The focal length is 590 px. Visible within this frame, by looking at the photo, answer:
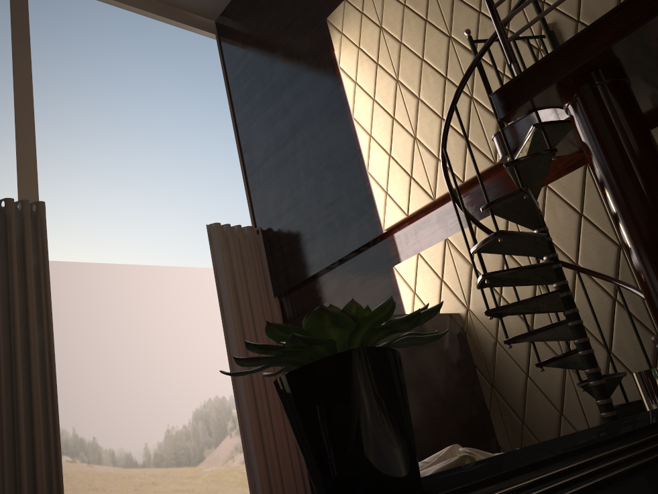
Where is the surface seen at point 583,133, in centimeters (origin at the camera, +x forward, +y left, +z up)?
(298, -127, 56)

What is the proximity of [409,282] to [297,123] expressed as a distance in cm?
233

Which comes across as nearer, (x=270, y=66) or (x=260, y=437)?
(x=260, y=437)

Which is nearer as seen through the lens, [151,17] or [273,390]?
[273,390]

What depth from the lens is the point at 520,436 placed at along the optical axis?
4.14 m

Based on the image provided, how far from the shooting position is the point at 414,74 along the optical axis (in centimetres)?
508

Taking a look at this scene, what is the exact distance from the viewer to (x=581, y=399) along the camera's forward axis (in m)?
3.83

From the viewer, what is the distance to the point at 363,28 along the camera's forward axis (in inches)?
220

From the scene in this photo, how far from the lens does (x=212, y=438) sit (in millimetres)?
6120

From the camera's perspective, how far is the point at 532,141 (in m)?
3.36

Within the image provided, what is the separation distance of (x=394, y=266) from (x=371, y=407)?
456 centimetres

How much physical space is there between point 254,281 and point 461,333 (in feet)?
8.62

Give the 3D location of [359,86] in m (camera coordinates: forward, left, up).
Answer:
(5.60, -0.28, 1.51)

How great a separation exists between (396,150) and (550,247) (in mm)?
2040

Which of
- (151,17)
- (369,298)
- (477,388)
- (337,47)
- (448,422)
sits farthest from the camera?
(151,17)

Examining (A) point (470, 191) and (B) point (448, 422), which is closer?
(B) point (448, 422)

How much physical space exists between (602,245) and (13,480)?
439 centimetres

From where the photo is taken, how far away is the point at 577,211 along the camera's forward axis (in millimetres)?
3942

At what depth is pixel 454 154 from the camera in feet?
15.4

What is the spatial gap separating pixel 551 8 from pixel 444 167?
106 centimetres

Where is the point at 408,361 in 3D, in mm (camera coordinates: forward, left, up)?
(3997, -531, -768)

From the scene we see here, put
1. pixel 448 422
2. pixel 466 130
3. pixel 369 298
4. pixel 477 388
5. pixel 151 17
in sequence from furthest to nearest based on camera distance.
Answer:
1. pixel 151 17
2. pixel 369 298
3. pixel 466 130
4. pixel 477 388
5. pixel 448 422

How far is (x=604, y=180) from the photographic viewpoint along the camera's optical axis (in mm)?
2885
